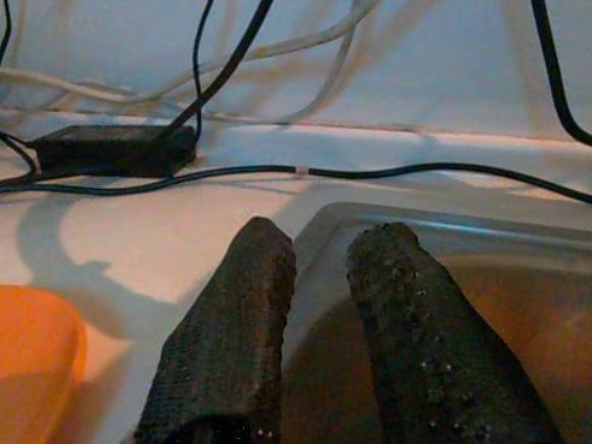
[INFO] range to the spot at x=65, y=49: 43.2 centimeters
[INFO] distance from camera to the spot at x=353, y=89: 35.8 centimeters
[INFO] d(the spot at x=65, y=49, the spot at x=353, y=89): 27.3 centimeters
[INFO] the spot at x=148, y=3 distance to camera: 37.7 centimeters
